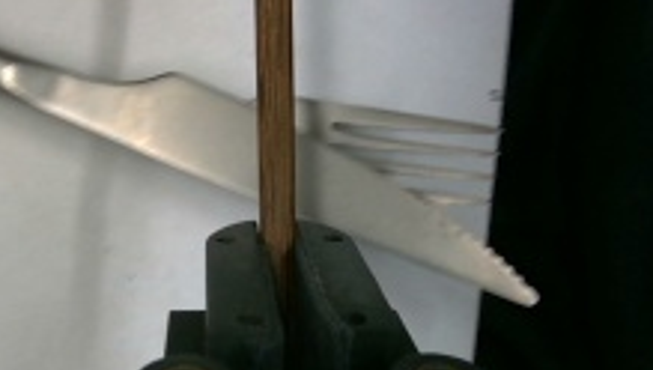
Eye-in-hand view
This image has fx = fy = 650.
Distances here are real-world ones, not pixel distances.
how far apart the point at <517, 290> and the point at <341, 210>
Roughly 0.042 m
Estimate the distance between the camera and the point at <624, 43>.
Roughly 0.218 m
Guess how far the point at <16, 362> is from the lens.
Roughly 0.147 m
